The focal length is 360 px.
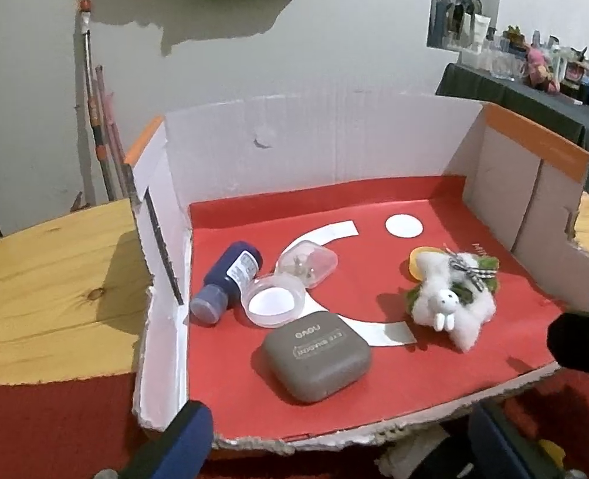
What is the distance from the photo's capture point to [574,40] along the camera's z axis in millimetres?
1008

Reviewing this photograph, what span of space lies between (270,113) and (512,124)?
19.6 cm

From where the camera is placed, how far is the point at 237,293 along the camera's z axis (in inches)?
8.81

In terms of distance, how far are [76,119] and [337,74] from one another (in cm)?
90.9

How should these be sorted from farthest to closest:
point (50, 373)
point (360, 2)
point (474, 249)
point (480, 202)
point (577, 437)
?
point (360, 2), point (480, 202), point (474, 249), point (50, 373), point (577, 437)

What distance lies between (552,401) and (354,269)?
16.4 centimetres

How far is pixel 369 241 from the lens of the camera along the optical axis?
285 millimetres

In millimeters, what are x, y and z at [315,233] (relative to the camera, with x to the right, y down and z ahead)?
(17, -5, 295)

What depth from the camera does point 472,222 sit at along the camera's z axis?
0.301 metres

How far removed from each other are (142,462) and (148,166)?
0.540 feet

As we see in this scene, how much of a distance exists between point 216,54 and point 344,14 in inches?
16.83

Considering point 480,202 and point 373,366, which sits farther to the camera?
point 480,202

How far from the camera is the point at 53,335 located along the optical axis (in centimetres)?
22.7

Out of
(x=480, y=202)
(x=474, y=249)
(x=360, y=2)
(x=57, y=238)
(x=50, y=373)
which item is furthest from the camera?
(x=360, y=2)

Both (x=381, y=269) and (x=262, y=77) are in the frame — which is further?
(x=262, y=77)

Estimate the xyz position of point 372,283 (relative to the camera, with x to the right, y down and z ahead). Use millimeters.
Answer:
(54, 30, 244)

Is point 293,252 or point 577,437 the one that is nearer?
point 577,437

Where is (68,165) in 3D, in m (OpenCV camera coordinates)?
(-0.838, -0.309, 1.134)

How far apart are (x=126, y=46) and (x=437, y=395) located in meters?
1.245

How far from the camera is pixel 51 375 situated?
19.6cm

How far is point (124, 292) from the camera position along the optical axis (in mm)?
261

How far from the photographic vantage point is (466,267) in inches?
7.82

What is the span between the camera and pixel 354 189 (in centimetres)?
31.2
